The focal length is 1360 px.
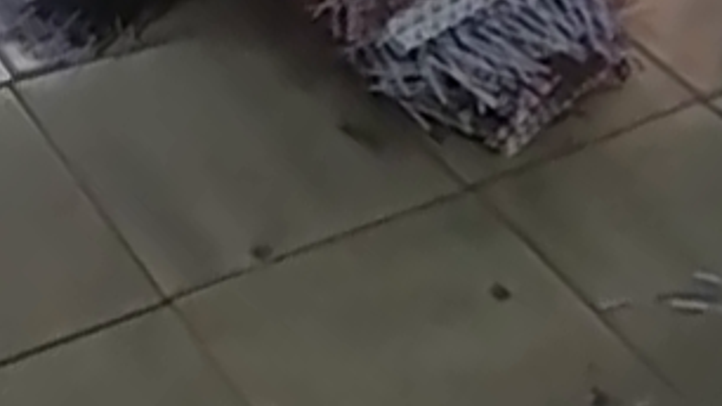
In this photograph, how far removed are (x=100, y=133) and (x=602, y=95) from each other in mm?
635

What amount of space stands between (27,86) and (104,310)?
0.419 m

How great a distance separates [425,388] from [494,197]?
307 mm

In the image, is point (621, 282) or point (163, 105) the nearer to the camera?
point (621, 282)

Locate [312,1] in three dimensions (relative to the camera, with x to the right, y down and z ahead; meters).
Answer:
(-0.066, -0.274, 1.836)

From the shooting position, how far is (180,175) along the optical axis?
164.4 cm

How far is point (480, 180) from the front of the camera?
1663 millimetres

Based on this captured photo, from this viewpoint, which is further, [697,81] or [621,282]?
[697,81]

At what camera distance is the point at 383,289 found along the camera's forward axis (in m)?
1.528

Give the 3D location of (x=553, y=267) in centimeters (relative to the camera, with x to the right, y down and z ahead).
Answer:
(22.3, 7.5, 157.5)

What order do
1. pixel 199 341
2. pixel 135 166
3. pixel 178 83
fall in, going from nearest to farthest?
pixel 199 341, pixel 135 166, pixel 178 83

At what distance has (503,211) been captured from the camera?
164.1cm

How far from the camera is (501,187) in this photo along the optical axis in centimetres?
165.8

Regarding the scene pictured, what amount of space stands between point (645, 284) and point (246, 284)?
44.0cm

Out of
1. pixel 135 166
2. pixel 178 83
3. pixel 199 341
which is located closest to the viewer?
pixel 199 341

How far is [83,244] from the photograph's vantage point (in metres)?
1.535

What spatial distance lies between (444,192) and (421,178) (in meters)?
0.042

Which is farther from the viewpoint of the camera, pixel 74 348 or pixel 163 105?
pixel 163 105

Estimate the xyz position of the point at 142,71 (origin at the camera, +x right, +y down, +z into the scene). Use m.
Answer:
(-0.292, -0.175, 1.811)

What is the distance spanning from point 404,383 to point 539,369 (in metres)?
0.147

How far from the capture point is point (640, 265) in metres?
1.501

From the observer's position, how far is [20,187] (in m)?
1.598

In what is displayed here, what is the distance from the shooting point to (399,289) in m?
1.529
